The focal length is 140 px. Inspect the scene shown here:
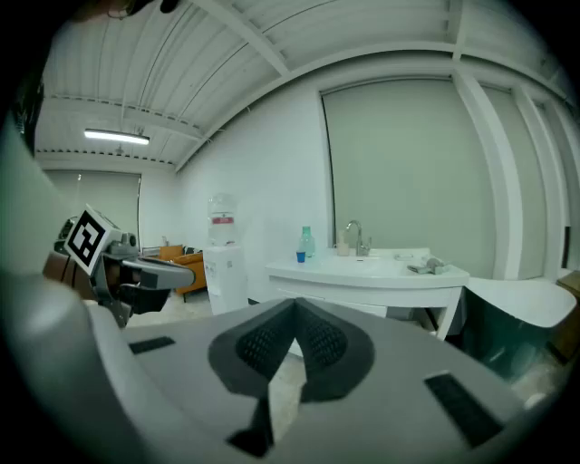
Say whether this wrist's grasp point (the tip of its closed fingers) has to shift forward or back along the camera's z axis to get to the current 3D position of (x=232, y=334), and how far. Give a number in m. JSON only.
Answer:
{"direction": "back", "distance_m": 0.051}

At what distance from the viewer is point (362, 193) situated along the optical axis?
1082 millimetres

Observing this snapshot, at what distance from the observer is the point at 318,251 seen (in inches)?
44.64

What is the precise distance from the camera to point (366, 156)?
103.9 cm

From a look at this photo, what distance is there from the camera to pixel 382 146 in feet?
3.129

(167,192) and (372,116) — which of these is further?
(167,192)

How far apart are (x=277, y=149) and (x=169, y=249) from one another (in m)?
3.210

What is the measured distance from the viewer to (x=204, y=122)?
73.19 inches

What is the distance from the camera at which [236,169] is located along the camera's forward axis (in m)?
1.701

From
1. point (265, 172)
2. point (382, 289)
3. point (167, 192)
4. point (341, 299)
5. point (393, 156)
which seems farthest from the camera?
point (167, 192)

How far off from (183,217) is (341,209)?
3.687 m

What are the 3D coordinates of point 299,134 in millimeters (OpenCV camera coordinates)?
(67, -941, 1187)

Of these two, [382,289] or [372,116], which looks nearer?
[382,289]

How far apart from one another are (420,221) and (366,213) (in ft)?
1.479

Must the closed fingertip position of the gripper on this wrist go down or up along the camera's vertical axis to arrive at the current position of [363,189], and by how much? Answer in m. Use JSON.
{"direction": "up", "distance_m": 0.399}

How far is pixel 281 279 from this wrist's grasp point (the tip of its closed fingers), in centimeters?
69.6

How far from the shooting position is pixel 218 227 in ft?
3.671

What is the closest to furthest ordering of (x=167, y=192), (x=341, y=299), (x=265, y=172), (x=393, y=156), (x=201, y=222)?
(x=341, y=299) < (x=393, y=156) < (x=265, y=172) < (x=201, y=222) < (x=167, y=192)

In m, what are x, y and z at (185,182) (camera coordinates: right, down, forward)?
(-2.731, -1.208, 2.857)

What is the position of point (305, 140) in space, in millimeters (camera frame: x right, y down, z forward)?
(125, -842, 1156)

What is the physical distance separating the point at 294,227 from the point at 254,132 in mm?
1361

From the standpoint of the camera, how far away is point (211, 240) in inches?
44.14

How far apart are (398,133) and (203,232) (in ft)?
10.106

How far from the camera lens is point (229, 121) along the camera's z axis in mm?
1838

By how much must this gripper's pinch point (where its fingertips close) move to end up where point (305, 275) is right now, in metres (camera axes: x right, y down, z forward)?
(0.072, 0.168, 0.542)

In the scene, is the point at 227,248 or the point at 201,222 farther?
the point at 201,222

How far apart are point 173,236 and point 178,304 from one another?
94.88 inches
